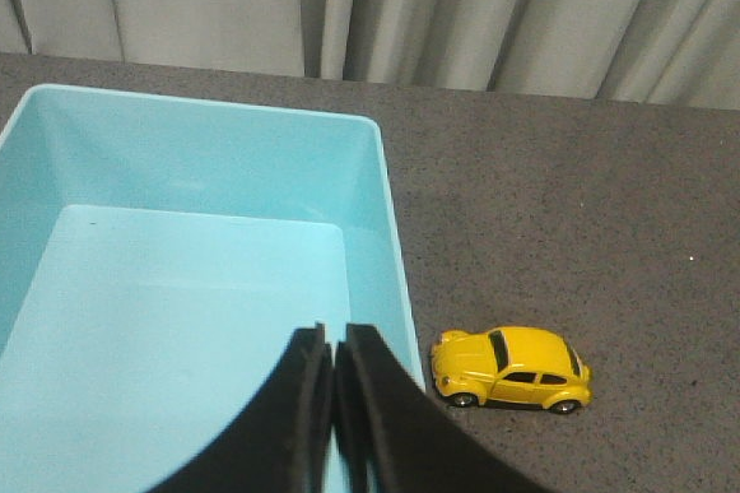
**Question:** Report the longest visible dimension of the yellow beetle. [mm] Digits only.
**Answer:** 106

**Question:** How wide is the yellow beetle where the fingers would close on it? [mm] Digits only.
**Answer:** 49

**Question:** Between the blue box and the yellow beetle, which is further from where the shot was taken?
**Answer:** blue box

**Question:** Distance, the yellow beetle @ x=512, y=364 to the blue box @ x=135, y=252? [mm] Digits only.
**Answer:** 271

